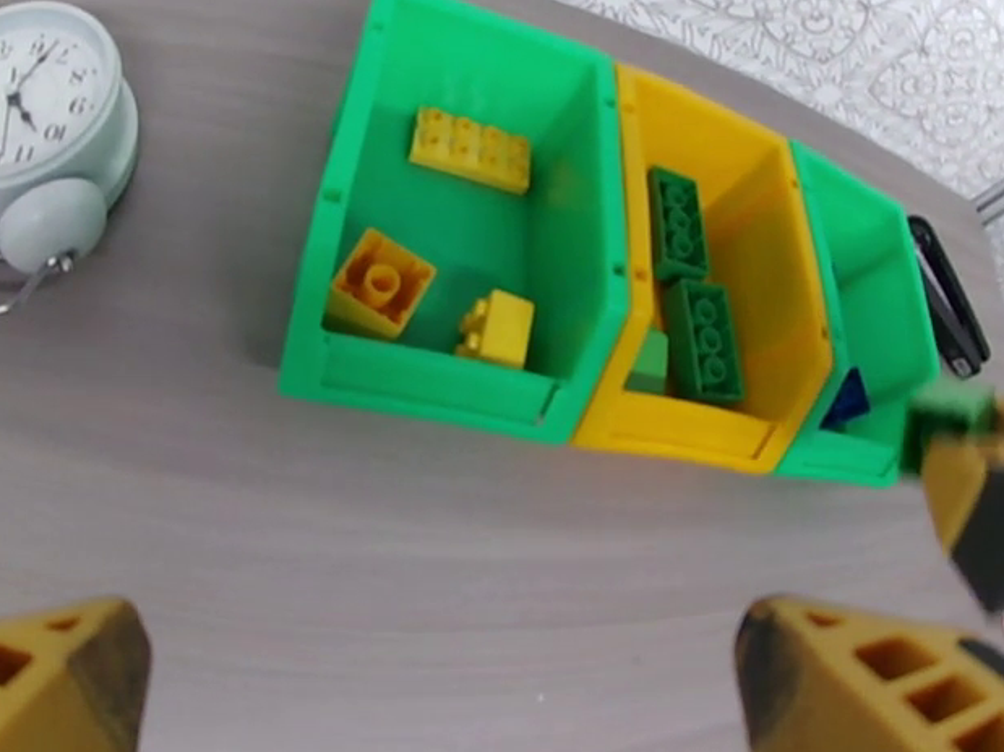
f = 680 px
In the wrist camera's frame, what's the left/right, up/down and forward/back translation from the green brick located at (701, 328) to the yellow lego located at (448, 143)? In cm, please.
Answer:
13.1 cm left, 9.3 cm up, 0.5 cm forward
With respect to the green brick located at (701, 328), does the yellow bin located at (683, 133) appear down or up in the frame?
Answer:
Up
Which way must the white alarm clock move to reach the green brick located at (701, 328), left or right?
Answer:
Right
Across the image, toward the yellow lego located at (448, 143), which way does the yellow bin located at (683, 133) need to go? Left or right?
Answer:
Left
vertically in the picture, does the white alarm clock go down or up to reach the green brick located at (701, 328)?
Answer:
Down
